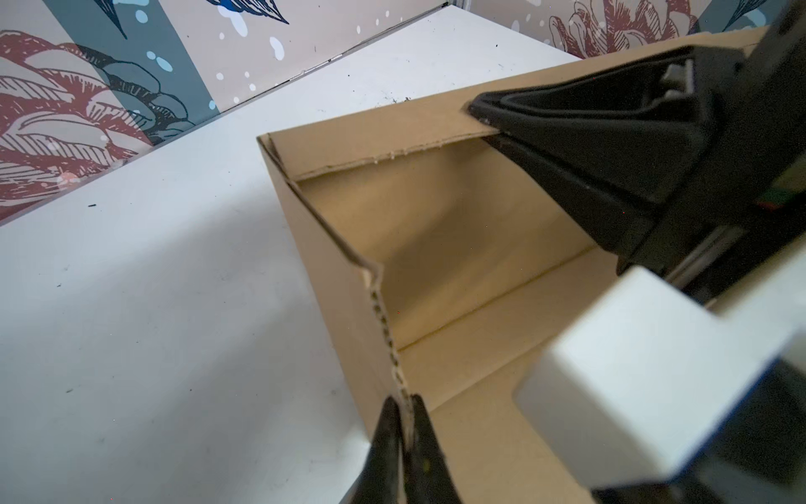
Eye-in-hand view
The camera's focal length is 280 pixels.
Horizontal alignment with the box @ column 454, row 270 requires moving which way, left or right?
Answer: In this image, the box @ column 454, row 270 sits on the gripper's right.
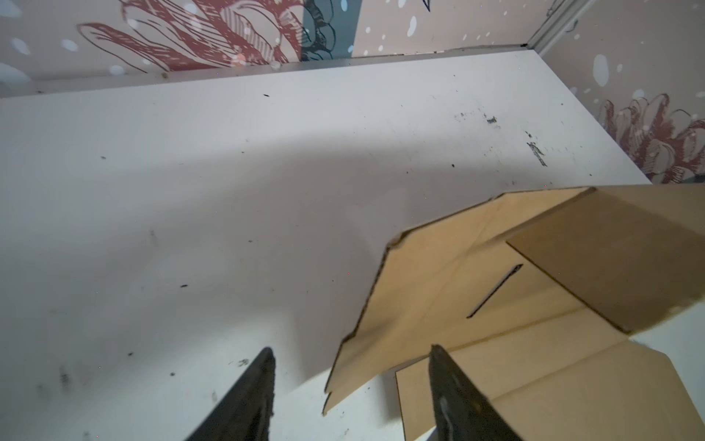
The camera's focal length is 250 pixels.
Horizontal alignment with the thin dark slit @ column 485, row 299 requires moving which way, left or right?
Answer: In this image, the thin dark slit @ column 485, row 299 sits on the gripper's right.
